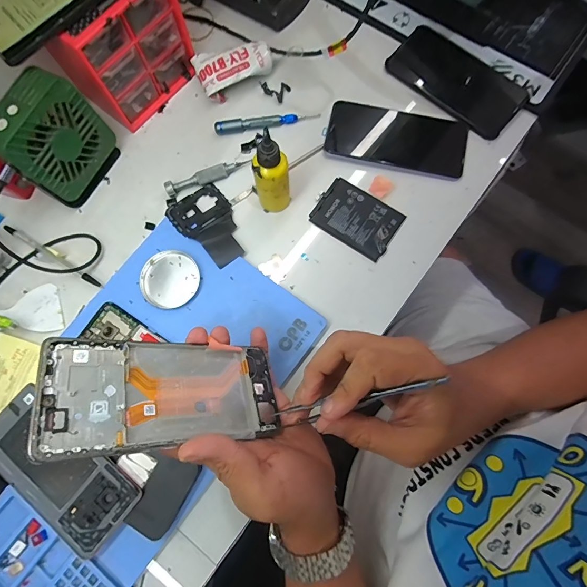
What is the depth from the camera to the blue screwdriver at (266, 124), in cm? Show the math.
Edges: (214, 130), (320, 114)
Actual size across the line of sight ~ 13.2 cm
Size in pixels = sqrt((320 - 214)**2 + (130 - 114)**2) = 107 px
Focal length ~ 350 px
Depth = focal length * actual size / size in pixels = 350 * 13.2 / 107 = 43.2 cm
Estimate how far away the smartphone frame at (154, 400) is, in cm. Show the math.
Edges: (34, 403), (272, 381)
Actual size across the line of sight ~ 16.9 cm
Size in pixels = sqrt((272 - 34)**2 + (403 - 381)**2) = 239 px
Depth = focal length * actual size / size in pixels = 350 * 16.9 / 239 = 24.7 cm
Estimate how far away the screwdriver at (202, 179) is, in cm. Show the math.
Edges: (165, 191), (251, 161)
Actual size across the line of sight ~ 10.7 cm
Size in pixels = sqrt((251 - 165)**2 + (191 - 161)**2) = 91 px
Depth = focal length * actual size / size in pixels = 350 * 10.7 / 91 = 41.2 cm
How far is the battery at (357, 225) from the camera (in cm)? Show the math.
Edges: (320, 196), (391, 240)
Actual size across the line of sight ~ 9.5 cm
Size in pixels = sqrt((391 - 320)**2 + (240 - 196)**2) = 84 px
Depth = focal length * actual size / size in pixels = 350 * 9.5 / 84 = 39.6 cm
